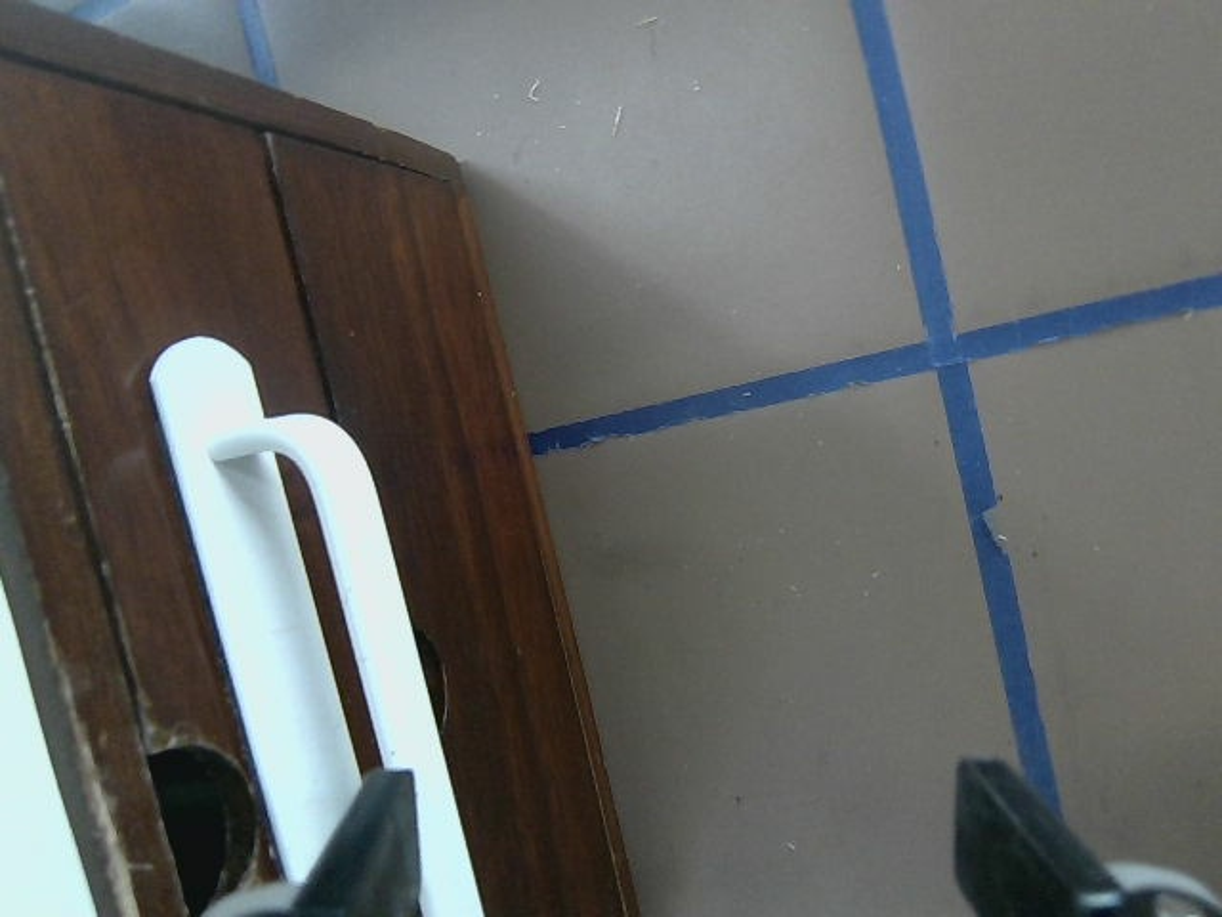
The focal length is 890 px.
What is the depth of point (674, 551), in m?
0.334
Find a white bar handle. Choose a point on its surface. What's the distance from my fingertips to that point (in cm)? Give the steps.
Where the fingertips would meet: at (681, 781), depth ~ 16.0 cm
White bar handle: at (222, 440), depth ~ 18.9 cm
Forward = object depth - fingertip depth = 18.9 - 16.0 = 2.9 cm
Right of the fingertips ~ -9.6 cm
Down from the fingertips ~ -6.2 cm
Distance = sqrt(forward**2 + right**2 + down**2) = sqrt(2.9**2 + (-9.6)**2 + (-6.2)**2) = 11.8 cm
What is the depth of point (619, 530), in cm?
34.0
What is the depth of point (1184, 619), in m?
0.278
